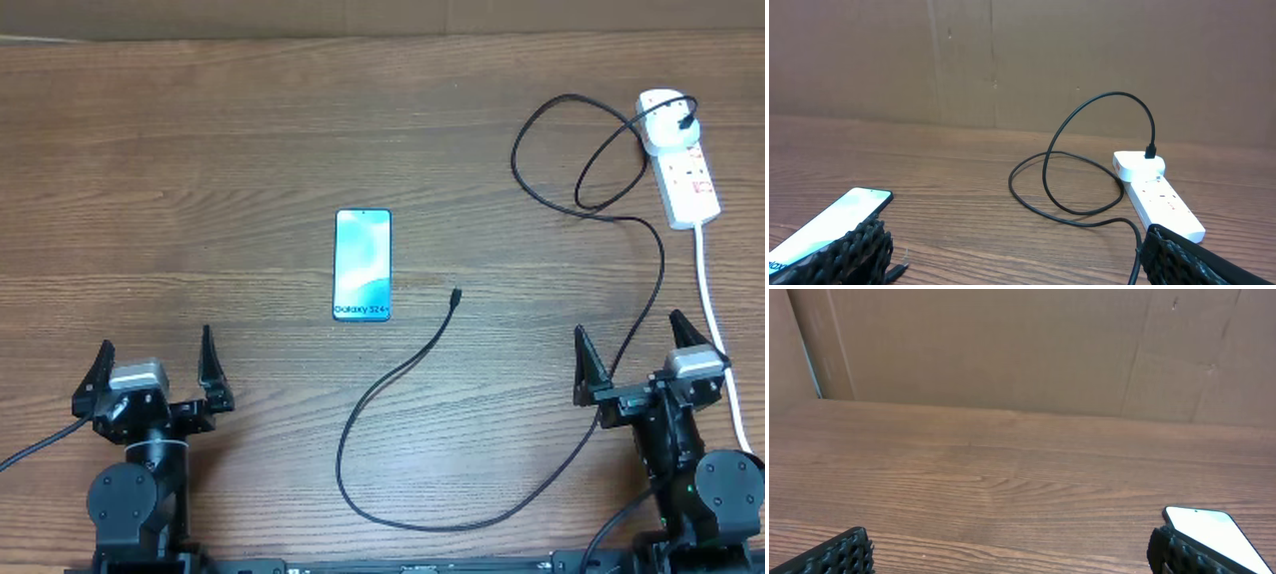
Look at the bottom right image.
remaining end effector advance to the phone @ (1214, 536): 160 mm.
gripper lateral delta to the phone @ (1214, 536): 233 mm right.
